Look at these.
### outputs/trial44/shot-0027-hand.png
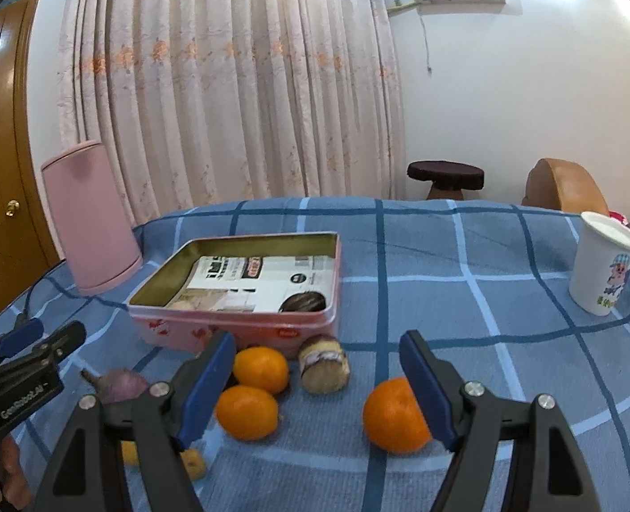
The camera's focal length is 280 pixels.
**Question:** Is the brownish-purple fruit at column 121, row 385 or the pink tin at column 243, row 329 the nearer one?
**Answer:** the brownish-purple fruit

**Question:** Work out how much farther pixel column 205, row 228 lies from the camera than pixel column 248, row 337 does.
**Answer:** 0.196 metres

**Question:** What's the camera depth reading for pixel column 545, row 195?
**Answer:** 0.979 metres

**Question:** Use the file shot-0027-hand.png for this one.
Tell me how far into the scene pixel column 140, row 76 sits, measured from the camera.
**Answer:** 0.737 metres

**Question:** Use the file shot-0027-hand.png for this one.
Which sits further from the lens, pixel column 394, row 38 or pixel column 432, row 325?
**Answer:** pixel column 394, row 38

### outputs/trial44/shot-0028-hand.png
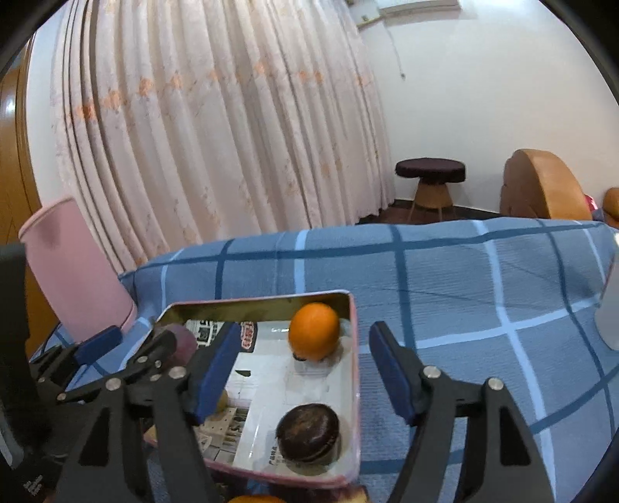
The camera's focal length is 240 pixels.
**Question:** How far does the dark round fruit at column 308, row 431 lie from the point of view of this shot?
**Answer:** 0.115 metres

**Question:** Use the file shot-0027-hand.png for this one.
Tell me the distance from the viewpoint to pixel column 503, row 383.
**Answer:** 0.152 metres

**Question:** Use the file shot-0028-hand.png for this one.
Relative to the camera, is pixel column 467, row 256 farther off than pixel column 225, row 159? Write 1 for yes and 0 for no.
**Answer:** 0

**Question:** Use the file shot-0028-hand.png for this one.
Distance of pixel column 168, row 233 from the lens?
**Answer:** 0.899 metres

